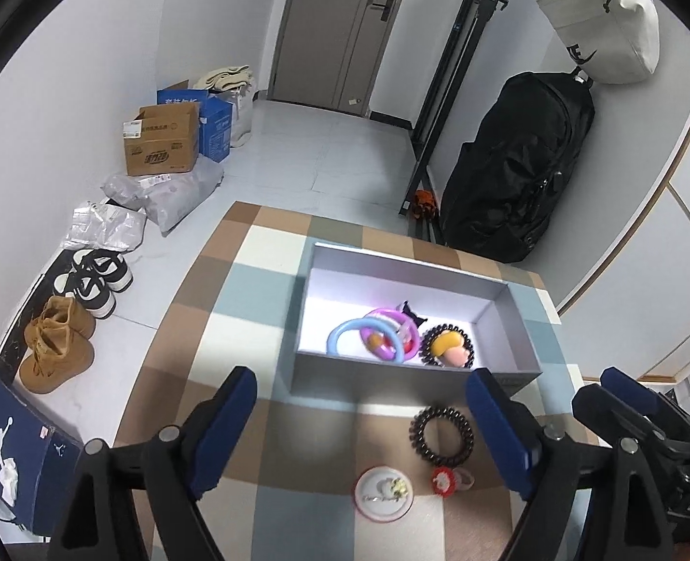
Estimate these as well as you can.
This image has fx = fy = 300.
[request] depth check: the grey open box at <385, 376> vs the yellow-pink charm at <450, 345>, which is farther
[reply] The yellow-pink charm.
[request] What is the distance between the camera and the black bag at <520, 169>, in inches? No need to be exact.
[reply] 17 inches.
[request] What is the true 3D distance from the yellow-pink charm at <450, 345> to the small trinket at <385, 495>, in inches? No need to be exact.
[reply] 5 inches.
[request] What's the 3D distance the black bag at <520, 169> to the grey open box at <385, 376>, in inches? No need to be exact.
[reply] 18 inches.
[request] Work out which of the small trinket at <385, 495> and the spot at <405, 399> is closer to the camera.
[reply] The small trinket at <385, 495>.
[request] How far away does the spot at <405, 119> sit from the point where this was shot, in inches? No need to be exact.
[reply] 87 inches.
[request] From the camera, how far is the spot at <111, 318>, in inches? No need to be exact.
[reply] 24 inches.
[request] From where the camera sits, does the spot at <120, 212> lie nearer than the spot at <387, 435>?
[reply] No.
